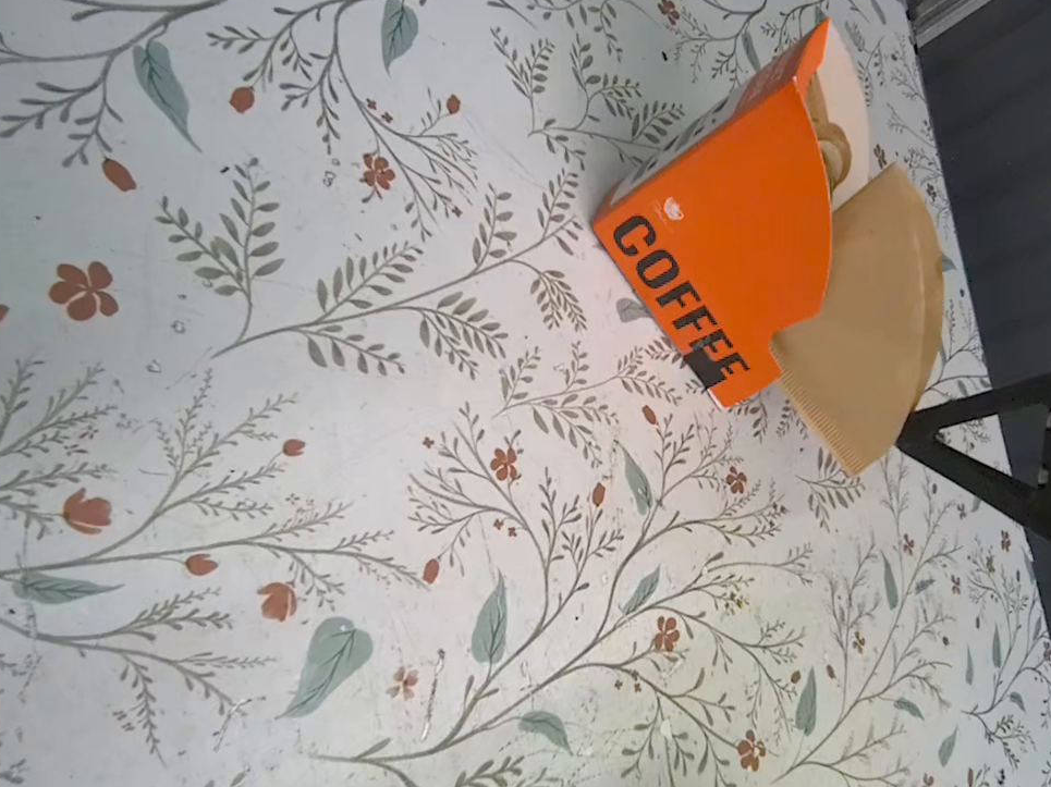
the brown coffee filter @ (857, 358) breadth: 5cm.
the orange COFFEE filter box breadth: 12cm.
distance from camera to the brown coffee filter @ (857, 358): 33cm.
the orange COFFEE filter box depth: 31cm.
